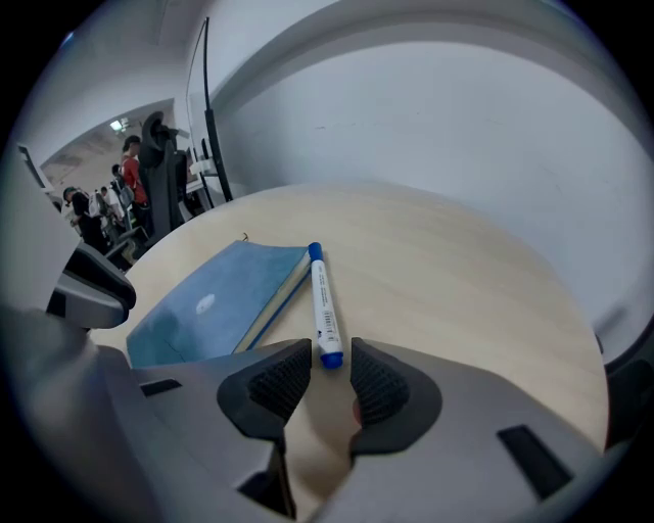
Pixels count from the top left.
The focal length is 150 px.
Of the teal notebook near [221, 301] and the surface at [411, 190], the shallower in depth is the teal notebook near [221, 301].
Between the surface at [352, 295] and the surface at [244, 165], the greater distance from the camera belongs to the surface at [244, 165].
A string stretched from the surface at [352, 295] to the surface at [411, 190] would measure 0.55 m.
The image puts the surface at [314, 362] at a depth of 0.12 m.
